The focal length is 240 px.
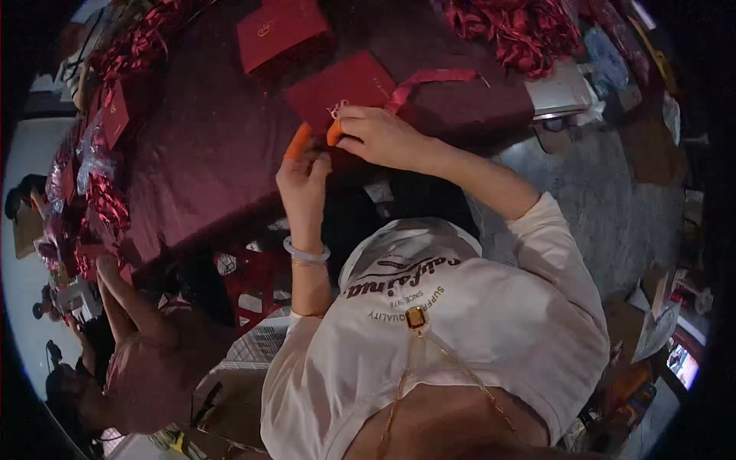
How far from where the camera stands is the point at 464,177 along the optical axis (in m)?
0.273

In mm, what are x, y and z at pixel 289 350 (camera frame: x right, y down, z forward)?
(-98, 160, 285)

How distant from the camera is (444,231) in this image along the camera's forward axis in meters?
0.444

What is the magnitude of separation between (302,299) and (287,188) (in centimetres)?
17.0

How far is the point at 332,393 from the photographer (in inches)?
6.97

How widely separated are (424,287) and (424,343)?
64 millimetres

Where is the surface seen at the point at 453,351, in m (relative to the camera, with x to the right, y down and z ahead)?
(0.082, 0.105, 0.179)

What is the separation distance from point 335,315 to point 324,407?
0.346ft

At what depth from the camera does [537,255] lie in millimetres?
222

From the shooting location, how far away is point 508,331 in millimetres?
169

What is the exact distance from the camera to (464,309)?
0.208 metres

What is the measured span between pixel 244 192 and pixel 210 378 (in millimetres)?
700

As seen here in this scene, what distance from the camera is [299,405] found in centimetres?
17.6

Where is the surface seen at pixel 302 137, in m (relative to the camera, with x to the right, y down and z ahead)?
(-0.077, -0.128, 0.285)

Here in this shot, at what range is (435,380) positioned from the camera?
0.159m

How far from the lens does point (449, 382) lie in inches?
6.00
